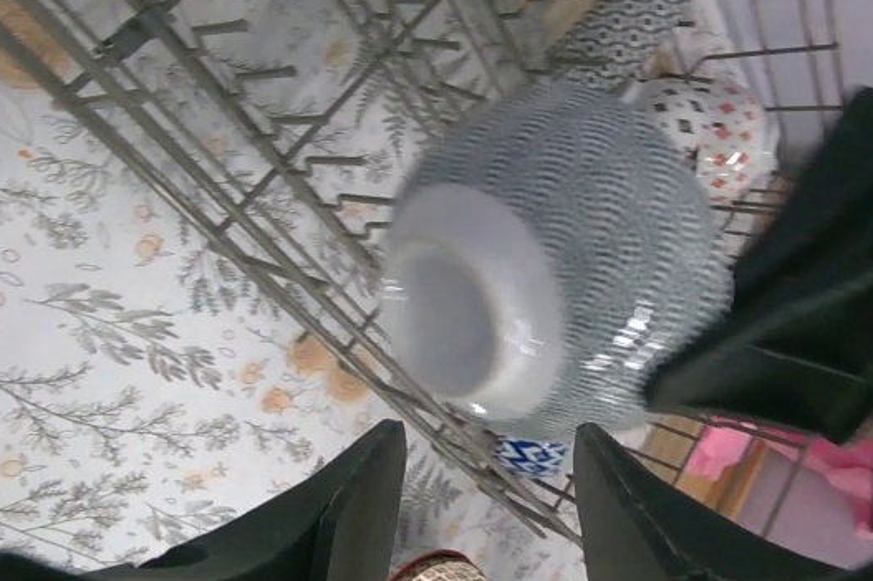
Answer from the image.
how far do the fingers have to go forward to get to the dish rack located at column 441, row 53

14.6 inches

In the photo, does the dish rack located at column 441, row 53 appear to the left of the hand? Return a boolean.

true

